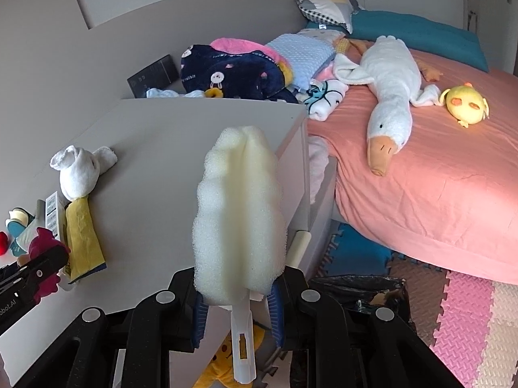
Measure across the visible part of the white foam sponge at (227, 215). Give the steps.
Real size ≈ 3.3 cm
Edge pixels: (196, 215), (282, 215)
Apparent size = 282 - 196 = 86 px
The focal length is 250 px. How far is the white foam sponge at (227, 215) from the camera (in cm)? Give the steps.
Depth = focal length · real size / apparent size = 250 · 3.3 / 86 = 9.6 cm
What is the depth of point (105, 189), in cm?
31.0
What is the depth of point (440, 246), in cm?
64.2
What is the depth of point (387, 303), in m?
0.676
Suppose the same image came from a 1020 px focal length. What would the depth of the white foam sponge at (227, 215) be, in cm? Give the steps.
Depth = focal length · real size / apparent size = 1020 · 3.3 / 86 = 39.1 cm
